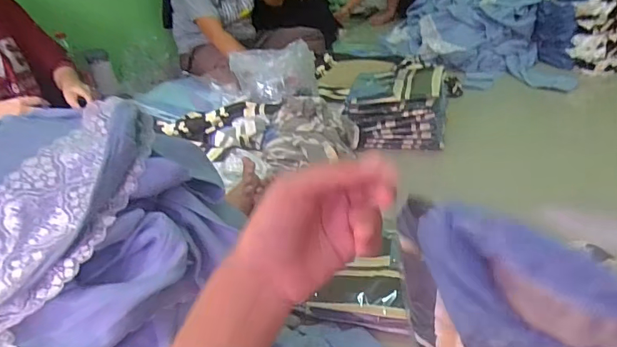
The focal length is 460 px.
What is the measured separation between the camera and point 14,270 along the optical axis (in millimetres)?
485

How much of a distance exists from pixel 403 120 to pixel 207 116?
1.836 ft

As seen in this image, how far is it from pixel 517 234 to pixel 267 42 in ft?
6.117

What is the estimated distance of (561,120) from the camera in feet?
5.639

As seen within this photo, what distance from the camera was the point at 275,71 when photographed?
5.009 ft

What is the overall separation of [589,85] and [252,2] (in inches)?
54.17

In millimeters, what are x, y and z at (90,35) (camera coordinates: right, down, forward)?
(-699, -444, 1697)

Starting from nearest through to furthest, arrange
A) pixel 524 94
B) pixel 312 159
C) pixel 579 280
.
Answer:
pixel 579 280 < pixel 312 159 < pixel 524 94

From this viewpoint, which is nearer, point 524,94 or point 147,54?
point 524,94

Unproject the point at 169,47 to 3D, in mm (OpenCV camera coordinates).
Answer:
(-511, -468, 1917)

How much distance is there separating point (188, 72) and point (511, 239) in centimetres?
189.5

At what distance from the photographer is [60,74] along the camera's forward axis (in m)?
1.378

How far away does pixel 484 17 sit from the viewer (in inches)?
72.85

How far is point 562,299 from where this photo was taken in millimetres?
230

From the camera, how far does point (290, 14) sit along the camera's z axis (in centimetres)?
236.1

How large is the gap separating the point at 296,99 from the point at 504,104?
794 mm

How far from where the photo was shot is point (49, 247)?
499 mm

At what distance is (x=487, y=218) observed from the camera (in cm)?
23.0

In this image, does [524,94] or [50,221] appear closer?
[50,221]

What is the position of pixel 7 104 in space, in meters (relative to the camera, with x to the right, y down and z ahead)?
(-0.657, -0.145, 1.156)

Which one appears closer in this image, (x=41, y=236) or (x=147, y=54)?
(x=41, y=236)

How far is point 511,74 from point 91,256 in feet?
5.653

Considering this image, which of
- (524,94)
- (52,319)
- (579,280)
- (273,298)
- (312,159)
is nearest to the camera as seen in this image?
(579,280)
